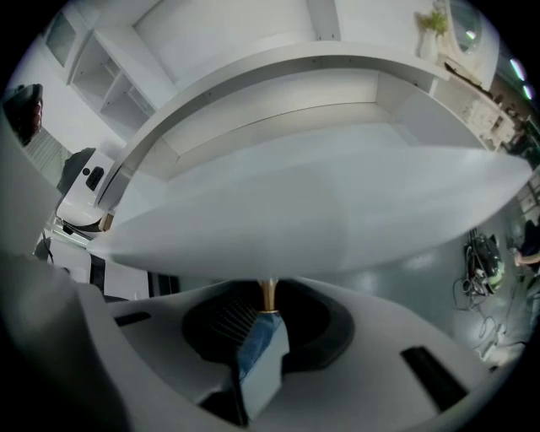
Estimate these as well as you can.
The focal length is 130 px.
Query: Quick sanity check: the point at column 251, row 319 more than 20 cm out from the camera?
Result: no
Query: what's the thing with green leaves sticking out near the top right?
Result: a white vase with a plant
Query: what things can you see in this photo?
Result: open drawer, white shelves, vase with plant, cables, gripper
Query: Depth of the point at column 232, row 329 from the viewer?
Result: 6.4 cm
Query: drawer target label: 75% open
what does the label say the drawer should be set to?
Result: the label says the drawer should be 75% open.
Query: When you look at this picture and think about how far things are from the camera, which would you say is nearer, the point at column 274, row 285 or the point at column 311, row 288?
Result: the point at column 311, row 288
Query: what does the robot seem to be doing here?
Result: it seems to be opening or closing a white drawer by its knob.
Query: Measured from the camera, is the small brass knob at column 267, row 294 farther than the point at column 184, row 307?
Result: yes
